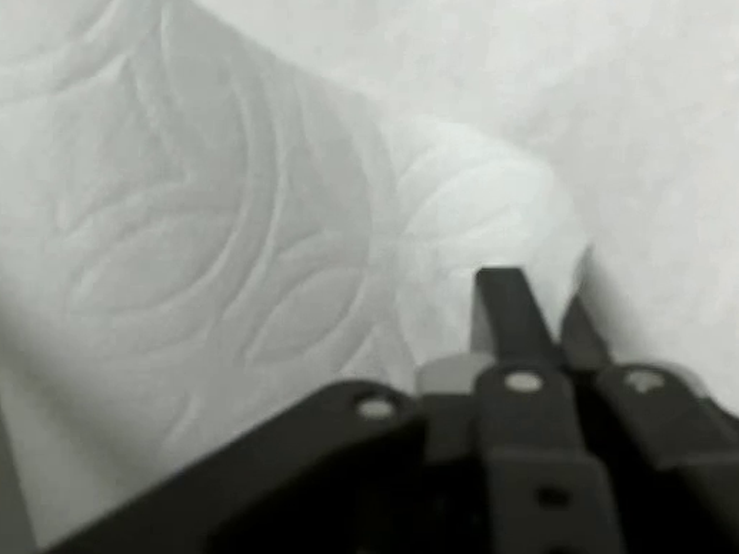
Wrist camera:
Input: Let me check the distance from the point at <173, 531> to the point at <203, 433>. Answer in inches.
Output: Somewhere around 3.2 inches.
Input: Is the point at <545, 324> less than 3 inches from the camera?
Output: No.
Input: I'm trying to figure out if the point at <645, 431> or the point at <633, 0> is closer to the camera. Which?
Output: Going with the point at <645, 431>.
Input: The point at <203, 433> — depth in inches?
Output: 7.1 inches.
